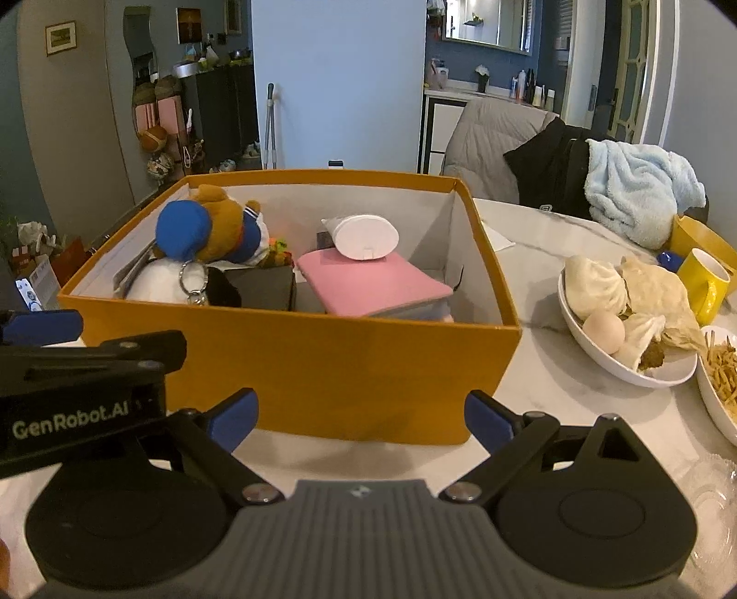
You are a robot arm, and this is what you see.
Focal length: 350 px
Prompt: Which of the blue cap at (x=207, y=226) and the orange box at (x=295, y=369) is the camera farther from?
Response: the blue cap

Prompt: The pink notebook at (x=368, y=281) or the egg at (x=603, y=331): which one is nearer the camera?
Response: the pink notebook

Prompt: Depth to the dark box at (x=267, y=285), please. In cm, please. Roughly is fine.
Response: 31 centimetres

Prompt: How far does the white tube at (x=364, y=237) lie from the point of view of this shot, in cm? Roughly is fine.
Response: 22 centimetres

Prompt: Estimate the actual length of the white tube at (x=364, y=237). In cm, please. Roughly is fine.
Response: 4 centimetres

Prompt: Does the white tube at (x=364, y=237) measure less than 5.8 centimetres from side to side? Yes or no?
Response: yes

